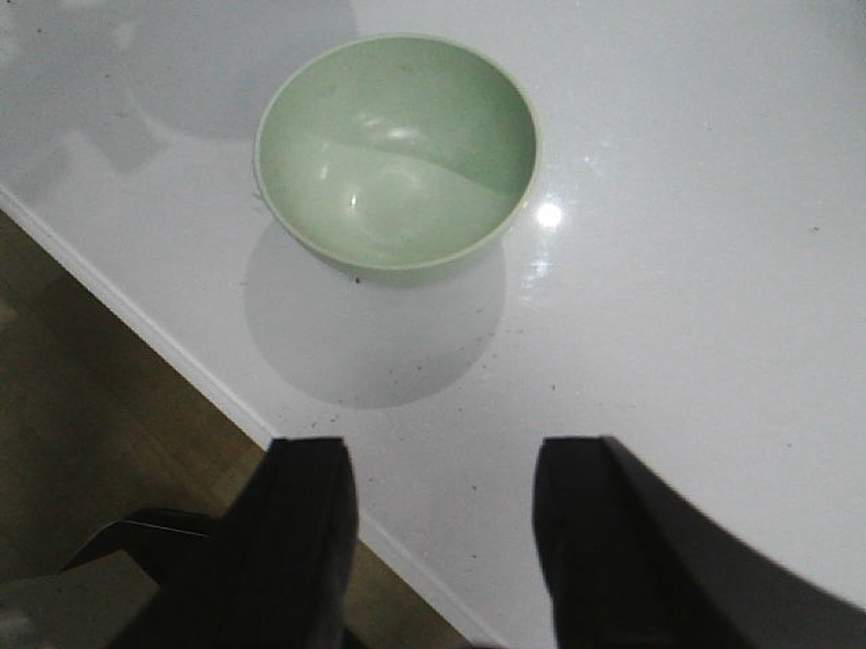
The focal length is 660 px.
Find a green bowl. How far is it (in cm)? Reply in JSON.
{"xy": [395, 145], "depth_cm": 36.0}
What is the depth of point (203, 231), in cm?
36.5
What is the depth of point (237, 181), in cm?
37.7
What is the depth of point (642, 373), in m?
0.33
